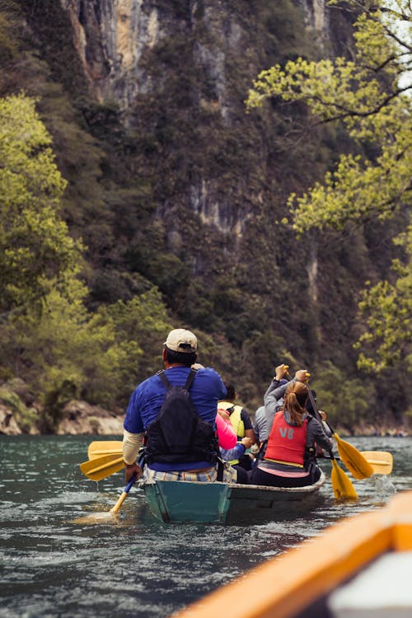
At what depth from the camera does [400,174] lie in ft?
101

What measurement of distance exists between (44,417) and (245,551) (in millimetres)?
58100

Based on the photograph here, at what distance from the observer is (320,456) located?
19656mm

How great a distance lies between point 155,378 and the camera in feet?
47.5

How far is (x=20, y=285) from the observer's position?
4962cm

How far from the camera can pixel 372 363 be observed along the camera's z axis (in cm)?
3584

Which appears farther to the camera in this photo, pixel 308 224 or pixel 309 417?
pixel 308 224

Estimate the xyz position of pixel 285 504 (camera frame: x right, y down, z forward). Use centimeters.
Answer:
(78, 193, 1720)

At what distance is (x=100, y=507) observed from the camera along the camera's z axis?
18.6 metres

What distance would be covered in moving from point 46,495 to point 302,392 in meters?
4.73

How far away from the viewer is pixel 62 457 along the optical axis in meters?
35.2

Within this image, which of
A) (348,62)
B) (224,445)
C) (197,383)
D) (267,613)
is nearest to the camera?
(267,613)

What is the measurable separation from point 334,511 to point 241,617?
1596cm

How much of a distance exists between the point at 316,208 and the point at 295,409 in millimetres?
13479

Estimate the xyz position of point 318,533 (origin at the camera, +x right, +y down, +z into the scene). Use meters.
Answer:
(0.94, 1.88, 14.65)

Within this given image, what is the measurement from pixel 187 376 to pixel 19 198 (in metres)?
35.6

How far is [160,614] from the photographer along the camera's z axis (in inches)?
328

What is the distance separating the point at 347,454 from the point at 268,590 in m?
20.2

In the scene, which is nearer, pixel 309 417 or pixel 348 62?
pixel 309 417

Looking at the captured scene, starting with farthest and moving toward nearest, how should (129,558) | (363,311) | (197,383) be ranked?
(363,311) → (197,383) → (129,558)

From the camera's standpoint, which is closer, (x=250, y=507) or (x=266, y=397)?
(x=250, y=507)

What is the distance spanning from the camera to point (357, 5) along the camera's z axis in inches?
1088

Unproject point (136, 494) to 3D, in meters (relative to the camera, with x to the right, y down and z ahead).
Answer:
(-0.89, 2.38, 22.44)
